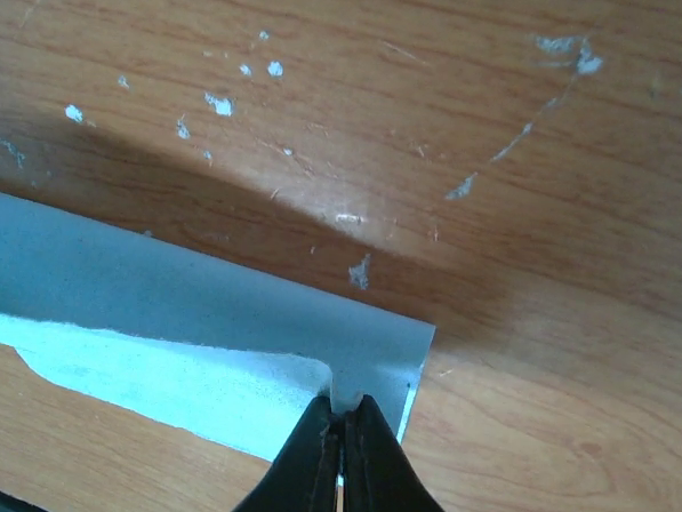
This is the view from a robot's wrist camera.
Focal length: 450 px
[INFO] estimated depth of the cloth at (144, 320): 120 millimetres
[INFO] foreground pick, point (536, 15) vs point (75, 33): point (536, 15)
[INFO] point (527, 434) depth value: 109 millimetres
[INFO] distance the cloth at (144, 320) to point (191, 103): 59 millimetres
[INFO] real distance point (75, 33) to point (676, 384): 152 millimetres
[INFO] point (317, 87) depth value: 90 millimetres
